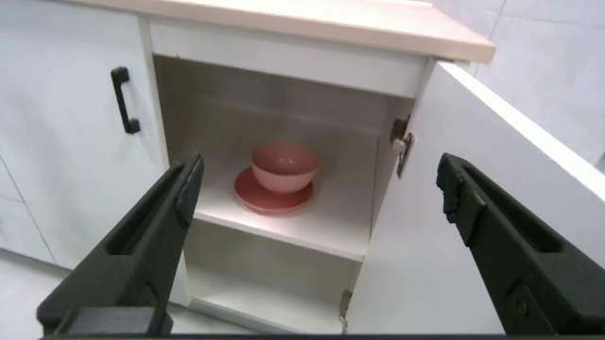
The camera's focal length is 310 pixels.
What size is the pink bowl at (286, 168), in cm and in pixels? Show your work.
Physical size ≈ 12.8 cm
Opposite edges: (252, 168), (317, 168)
Apparent size = 317 - 252 = 65 px
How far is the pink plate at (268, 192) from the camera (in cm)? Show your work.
Physical size ≈ 14.8 cm
Opposite edges: (235, 184), (306, 202)
Apparent size = √((306 - 235)² + (202 - 184)²) = 73 px
Depth = focal length × physical size / apparent size = 310 × 14.8 / 73 = 62.8 cm
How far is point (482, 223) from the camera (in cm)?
9.4
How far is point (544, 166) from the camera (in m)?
0.147
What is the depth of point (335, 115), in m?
0.882
